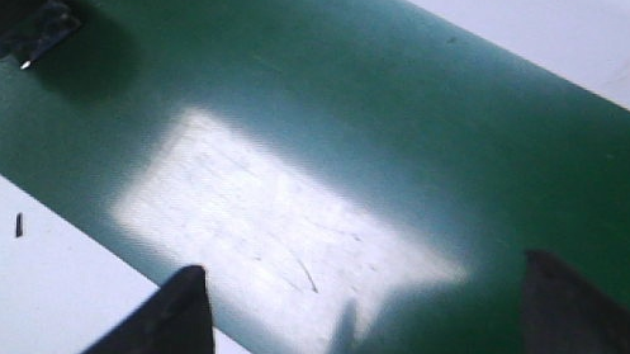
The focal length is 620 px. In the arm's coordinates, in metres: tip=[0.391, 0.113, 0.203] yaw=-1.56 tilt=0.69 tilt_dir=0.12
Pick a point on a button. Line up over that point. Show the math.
Button: at (3, 4)
Going straight down, the gripper lands at: (402, 328)
Error right in the image ≈ -0.152 m
Error up in the image ≈ 0.123 m
Image right, in the arm's axes = (cos(yaw), sin(yaw)) = (cos(-1.56), sin(-1.56)) = (0.011, -1.000)
Image up, in the arm's axes = (-sin(yaw), cos(yaw)) = (1.000, 0.011)
Move = error right × image right + error up × image up = -0.152 × (0.011, -1.000) + 0.123 × (1.000, 0.011) = (0.121, 0.153) m
Goal = tip + move = (0.391, 0.113) + (0.121, 0.153) = (0.512, 0.266) m
Length of the move = √(0.121² + 0.153²) = 0.195 m
Lined up before the move (within 0.02 m)? 0.195 ≥ 0.02, so no
